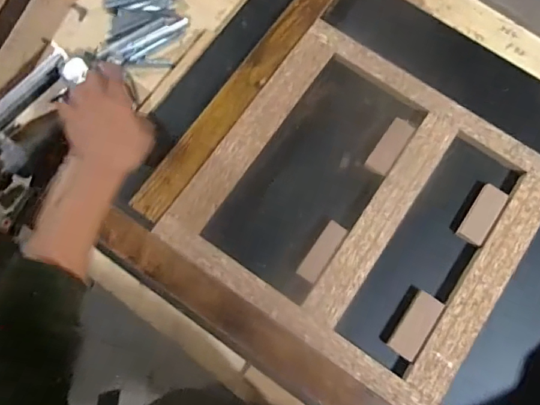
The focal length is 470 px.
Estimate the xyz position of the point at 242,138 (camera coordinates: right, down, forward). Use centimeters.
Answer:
(-3.6, -8.5, 62.3)

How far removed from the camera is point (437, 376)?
55.5cm

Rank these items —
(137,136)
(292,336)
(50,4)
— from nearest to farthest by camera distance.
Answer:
(137,136)
(292,336)
(50,4)

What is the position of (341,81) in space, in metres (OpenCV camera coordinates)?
(0.099, -0.167, 0.637)

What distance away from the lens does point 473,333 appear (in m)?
0.563

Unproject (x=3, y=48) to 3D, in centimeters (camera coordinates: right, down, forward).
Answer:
(-38.5, -22.5, 69.2)

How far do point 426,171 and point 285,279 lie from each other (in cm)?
22.8

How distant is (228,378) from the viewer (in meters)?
0.589

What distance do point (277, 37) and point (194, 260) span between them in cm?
32.9

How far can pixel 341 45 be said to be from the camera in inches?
25.52

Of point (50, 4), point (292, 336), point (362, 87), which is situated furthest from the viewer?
point (50, 4)

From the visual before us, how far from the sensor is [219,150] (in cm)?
62.0

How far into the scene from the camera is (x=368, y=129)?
2.055 feet

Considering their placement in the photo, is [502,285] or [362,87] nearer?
[502,285]

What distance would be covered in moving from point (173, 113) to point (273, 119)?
0.138 m

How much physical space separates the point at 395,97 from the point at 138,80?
360 mm

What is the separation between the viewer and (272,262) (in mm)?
592

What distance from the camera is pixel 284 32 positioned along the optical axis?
0.657 meters

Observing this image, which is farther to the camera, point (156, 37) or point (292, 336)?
point (156, 37)

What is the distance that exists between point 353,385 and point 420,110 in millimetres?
367

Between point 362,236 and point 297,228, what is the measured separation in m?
0.082

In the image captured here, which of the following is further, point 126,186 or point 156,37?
point 156,37

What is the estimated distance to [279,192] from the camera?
61.2cm
